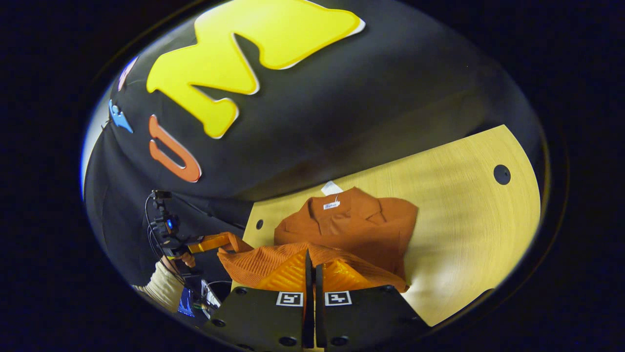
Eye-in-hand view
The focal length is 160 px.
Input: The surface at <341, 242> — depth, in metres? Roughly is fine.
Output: around 0.35 m
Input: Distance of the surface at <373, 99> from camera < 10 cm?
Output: no
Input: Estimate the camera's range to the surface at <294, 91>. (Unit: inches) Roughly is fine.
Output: around 7 in
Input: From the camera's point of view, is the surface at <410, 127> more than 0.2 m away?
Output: yes
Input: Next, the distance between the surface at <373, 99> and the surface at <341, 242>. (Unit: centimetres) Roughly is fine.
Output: around 35 cm
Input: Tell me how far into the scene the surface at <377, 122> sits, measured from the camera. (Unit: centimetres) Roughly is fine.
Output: around 24 cm
